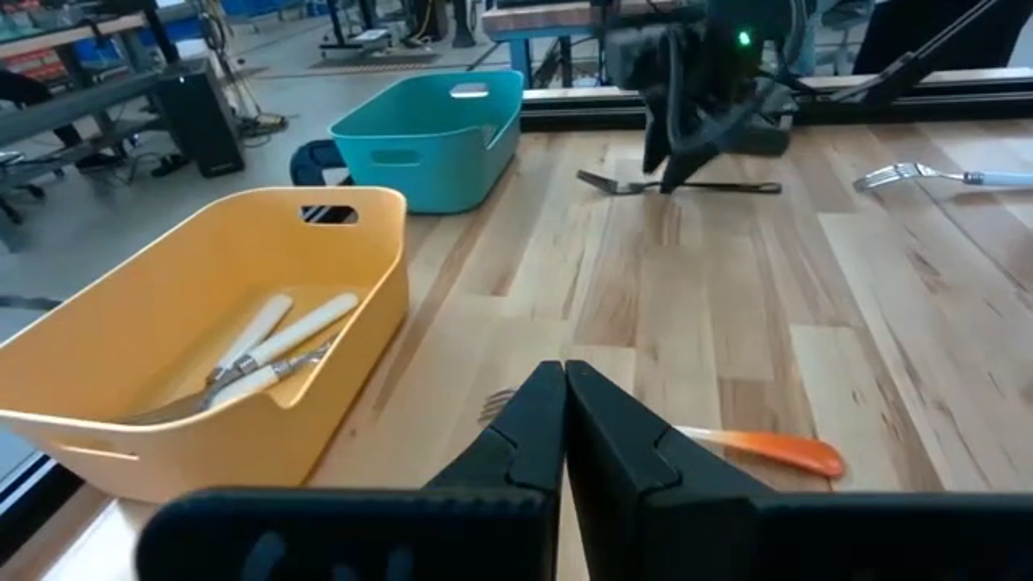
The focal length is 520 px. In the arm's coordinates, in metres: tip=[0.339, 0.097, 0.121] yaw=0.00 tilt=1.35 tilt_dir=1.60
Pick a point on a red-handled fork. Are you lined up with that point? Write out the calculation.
Red-handled fork: pixel (772, 454)
Going straight down, the gripper lands: below the picture
Error right in the picture ≈ 0.090 m
Error up in the picture ≈ 0.080 m
Picture right, in the arm's axes = (cos(yaw), sin(yaw)) = (cos(0.00), sin(0.00)) = (1.000, 0.000)
Picture up, in the arm's axes = (-sin(yaw), cos(yaw)) = (0.000, 1.000)
Move = error right × picture right + error up × picture up = 0.090 × (1.000, 0.000) + 0.080 × (0.000, 1.000) = (0.090, 0.080) m
New position = tip + move = (0.339, 0.097) + (0.090, 0.080) = (0.429, 0.177) m
Length of the move = √(0.090² + 0.080²) = 0.120 m
Lined up (within 0.02 m)? 0.120 ≥ 0.02, so no
